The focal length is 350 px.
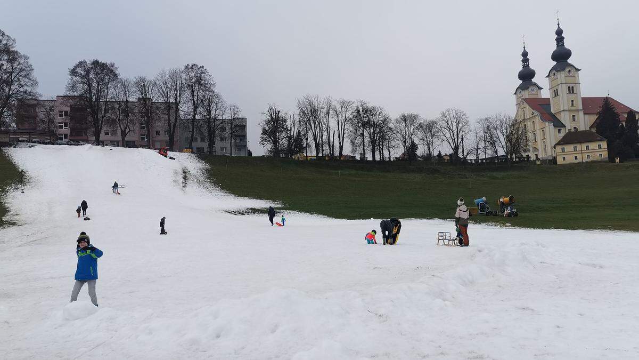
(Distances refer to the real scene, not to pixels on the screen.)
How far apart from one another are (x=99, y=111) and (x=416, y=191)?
61400mm

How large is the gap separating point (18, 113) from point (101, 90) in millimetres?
14072

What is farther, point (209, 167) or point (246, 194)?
point (209, 167)

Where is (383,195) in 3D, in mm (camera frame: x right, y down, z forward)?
(9749, 2346, 52719)

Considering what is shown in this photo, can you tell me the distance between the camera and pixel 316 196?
49.0 m

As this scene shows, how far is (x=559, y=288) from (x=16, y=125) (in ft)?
243

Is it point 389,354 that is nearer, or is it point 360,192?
point 389,354

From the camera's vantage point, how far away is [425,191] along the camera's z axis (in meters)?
57.2

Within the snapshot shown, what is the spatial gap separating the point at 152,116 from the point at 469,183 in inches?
2571

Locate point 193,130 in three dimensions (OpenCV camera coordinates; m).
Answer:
(-25.47, -9.97, 69.88)

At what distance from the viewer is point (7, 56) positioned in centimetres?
5147

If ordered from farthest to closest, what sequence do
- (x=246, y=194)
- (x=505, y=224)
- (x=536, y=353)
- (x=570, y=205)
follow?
(x=246, y=194), (x=570, y=205), (x=505, y=224), (x=536, y=353)

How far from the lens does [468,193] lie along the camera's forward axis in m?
56.0

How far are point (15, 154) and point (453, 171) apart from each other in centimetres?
7939

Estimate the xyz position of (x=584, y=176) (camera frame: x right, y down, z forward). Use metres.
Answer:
(52.26, -0.63, 68.31)

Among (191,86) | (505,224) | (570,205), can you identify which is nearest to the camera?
(505,224)

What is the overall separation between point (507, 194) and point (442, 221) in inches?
1207

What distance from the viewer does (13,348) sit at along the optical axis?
6.04 metres

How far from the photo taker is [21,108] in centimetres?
5378

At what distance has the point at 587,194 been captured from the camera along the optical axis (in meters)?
48.4

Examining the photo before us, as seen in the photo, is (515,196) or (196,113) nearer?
(515,196)

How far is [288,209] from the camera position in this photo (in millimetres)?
38688

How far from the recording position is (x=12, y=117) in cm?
5369
